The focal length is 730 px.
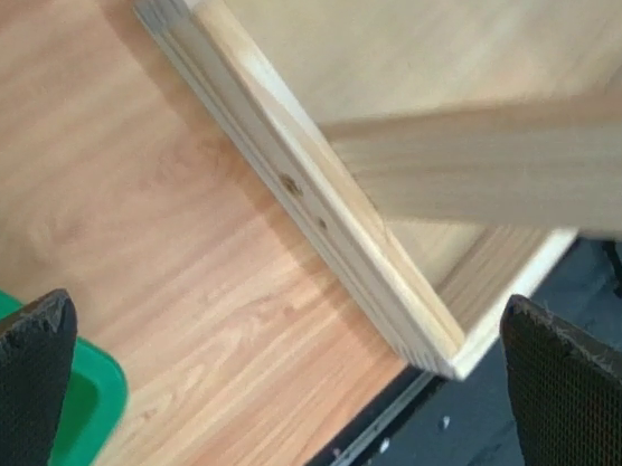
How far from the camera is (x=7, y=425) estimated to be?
0.113 m

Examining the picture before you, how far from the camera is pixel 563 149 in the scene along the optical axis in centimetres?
22.0

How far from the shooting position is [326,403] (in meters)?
0.389

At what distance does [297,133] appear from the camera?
0.310 m

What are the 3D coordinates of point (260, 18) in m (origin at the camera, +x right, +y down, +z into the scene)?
(-0.025, -0.105, 0.351)

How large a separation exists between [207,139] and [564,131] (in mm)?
181

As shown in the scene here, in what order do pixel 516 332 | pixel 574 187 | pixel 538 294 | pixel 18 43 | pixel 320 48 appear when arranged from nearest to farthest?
pixel 516 332 → pixel 574 187 → pixel 18 43 → pixel 320 48 → pixel 538 294

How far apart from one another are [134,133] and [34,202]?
2.14 inches

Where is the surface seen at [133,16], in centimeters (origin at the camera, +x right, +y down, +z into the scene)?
(-8.0, -9.8, 32.4)

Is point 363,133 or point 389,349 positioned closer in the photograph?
point 363,133

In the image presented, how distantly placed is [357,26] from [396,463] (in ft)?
0.793

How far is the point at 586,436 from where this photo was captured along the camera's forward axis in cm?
10.8

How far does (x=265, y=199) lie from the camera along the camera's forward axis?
0.363 meters

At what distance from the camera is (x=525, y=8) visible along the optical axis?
0.439 m

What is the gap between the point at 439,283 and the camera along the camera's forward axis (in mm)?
420

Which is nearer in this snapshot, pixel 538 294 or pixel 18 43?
pixel 18 43

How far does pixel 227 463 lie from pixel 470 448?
158 mm

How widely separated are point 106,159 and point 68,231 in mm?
36

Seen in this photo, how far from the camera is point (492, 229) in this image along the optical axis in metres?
0.429

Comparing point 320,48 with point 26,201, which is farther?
point 320,48

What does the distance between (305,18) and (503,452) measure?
0.286m

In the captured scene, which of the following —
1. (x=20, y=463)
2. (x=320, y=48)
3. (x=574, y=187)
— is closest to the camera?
(x=20, y=463)

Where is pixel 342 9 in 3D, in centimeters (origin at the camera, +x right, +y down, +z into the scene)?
(1.6, -11.6, 37.4)
